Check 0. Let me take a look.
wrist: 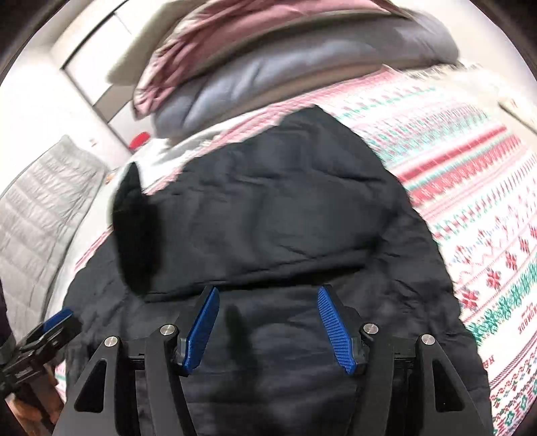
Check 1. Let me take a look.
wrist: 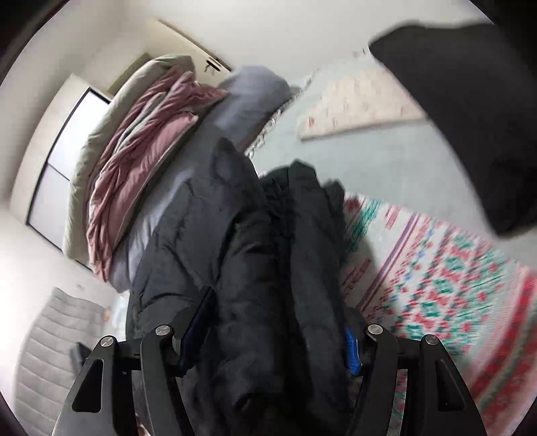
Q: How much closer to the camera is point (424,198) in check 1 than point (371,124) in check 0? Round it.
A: 9 cm
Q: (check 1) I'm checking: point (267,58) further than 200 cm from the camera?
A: no
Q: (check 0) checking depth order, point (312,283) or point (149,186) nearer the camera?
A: point (312,283)
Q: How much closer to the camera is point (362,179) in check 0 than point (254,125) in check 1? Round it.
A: 41 cm
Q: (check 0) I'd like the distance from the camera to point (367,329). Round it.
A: 7 cm
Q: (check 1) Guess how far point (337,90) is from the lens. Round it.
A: 34 cm
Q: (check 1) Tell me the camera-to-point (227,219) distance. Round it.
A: 12 cm
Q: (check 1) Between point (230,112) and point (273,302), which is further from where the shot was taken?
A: point (230,112)
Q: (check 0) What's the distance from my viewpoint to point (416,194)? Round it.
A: 15 cm
